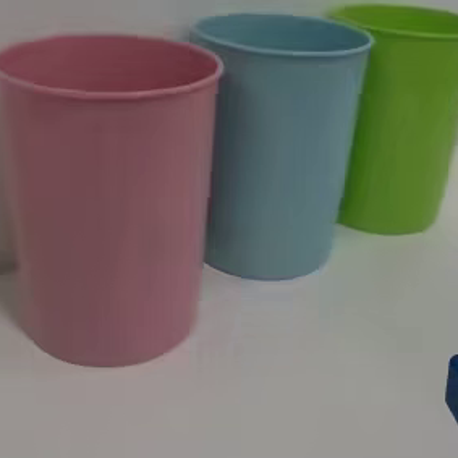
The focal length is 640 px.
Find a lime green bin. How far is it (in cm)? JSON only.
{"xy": [418, 76], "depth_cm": 62.0}
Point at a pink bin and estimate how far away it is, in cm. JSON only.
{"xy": [109, 170], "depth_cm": 41.5}
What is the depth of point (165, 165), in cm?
43.0
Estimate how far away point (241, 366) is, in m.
0.503
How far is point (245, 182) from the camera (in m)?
0.568
